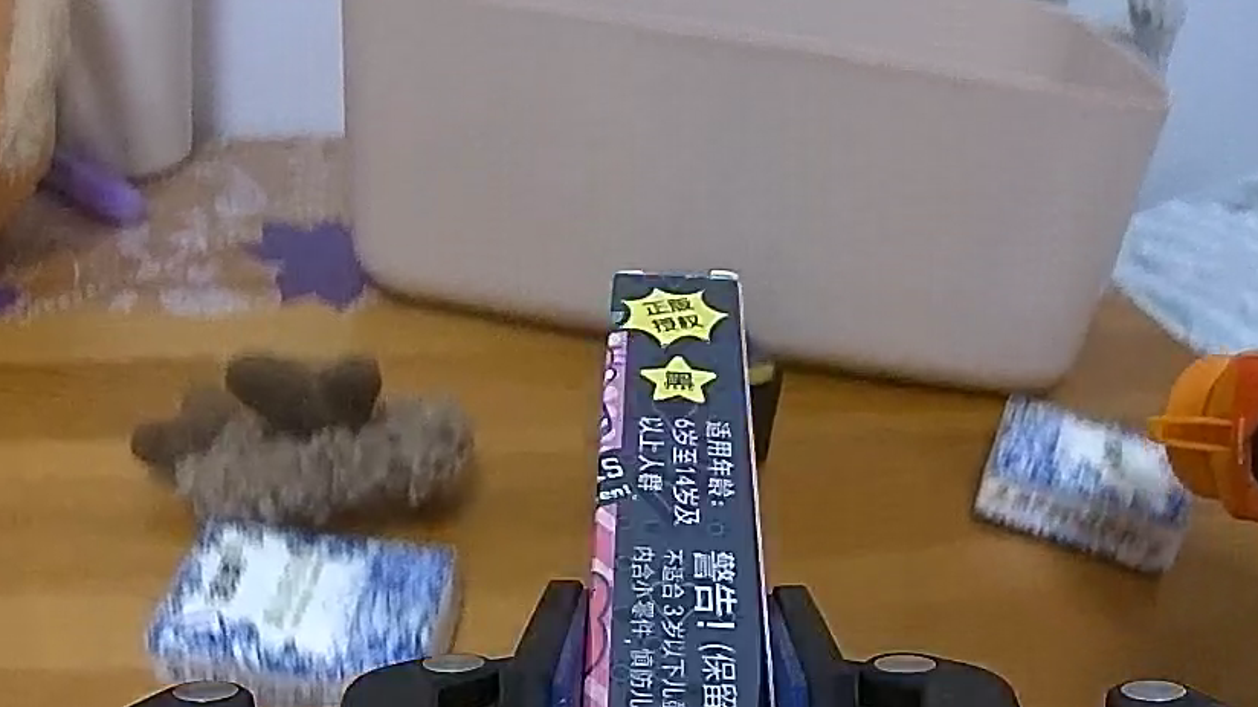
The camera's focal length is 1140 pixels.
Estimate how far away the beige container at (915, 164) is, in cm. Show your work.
Real size ~ 26.7 cm
Opposite edges: (346, 87), (1130, 210)
Apparent size = sqrt((1130 - 346)**2 + (210 - 87)**2) = 794 px
Depth = focal length * real size / apparent size = 1140 * 26.7 / 794 = 38.3 cm
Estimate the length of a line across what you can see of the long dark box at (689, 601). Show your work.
Real size ~ 2.2 cm
Opposite edges: (590, 601), (762, 601)
Apparent size = 762 - 590 = 172 px
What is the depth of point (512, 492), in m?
0.321
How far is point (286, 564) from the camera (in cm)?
25.2
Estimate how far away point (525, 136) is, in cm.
36.0
